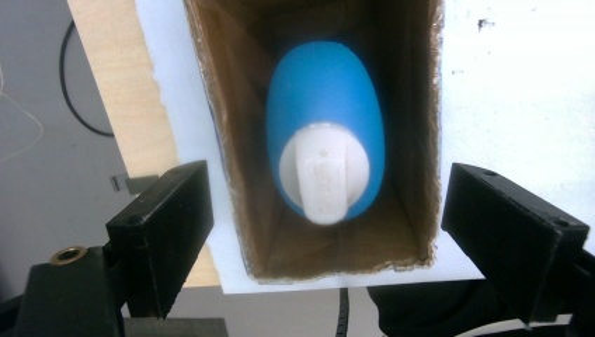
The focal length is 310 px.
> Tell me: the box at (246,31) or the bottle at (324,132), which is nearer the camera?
the bottle
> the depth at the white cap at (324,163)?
about 10.0 centimetres
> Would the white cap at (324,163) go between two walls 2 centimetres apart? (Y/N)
N
